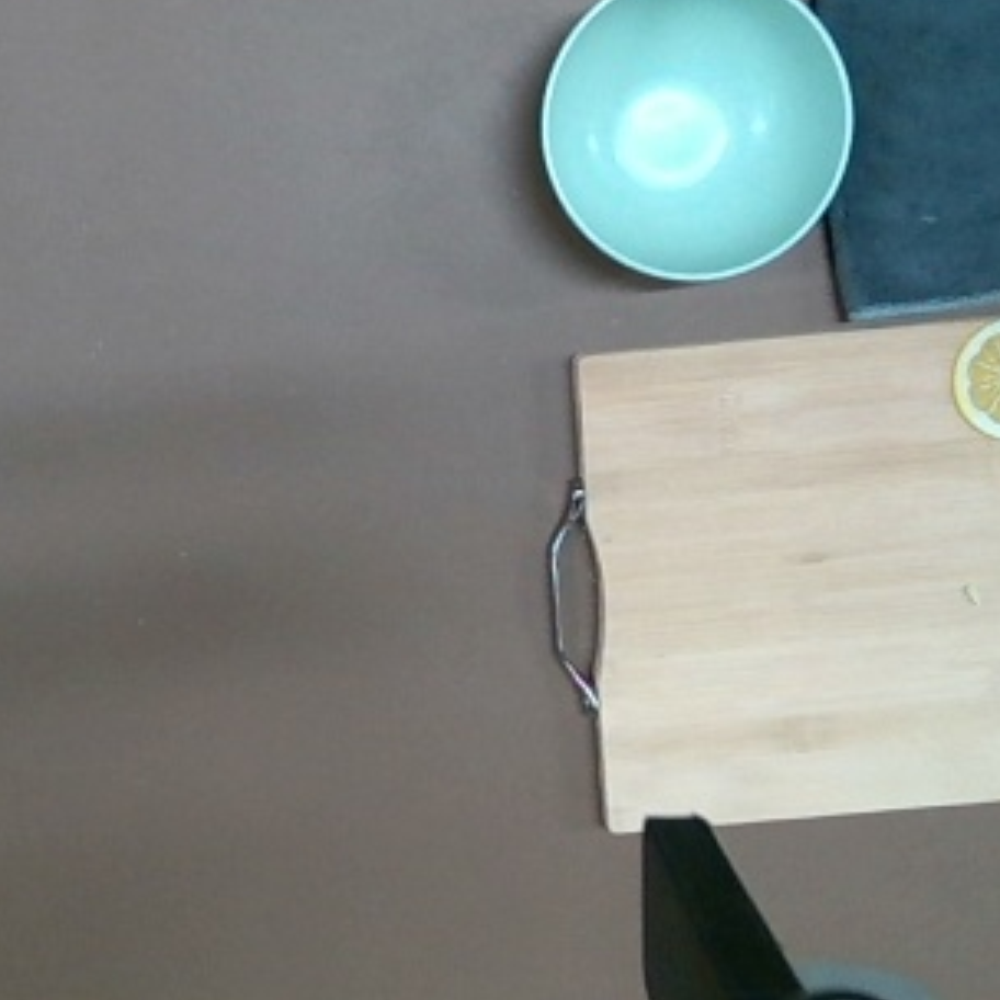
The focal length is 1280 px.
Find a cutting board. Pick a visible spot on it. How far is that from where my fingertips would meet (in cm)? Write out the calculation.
Where the fingertips would meet: pixel (272, 840), depth ~ 16.4 cm
Cutting board: pixel (843, 577), depth ~ 60.6 cm
Forward = object depth - fingertip depth = 60.6 - 16.4 = 44.2 cm
Right of the fingertips ~ 24.4 cm
Down from the fingertips ~ 3.6 cm
Distance = sqrt(forward**2 + right**2 + down**2) = sqrt(44.2**2 + 24.4**2 + 3.6**2) = 50.6 cm
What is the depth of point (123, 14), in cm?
58.8
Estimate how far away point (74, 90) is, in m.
0.592
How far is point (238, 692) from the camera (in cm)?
62.4
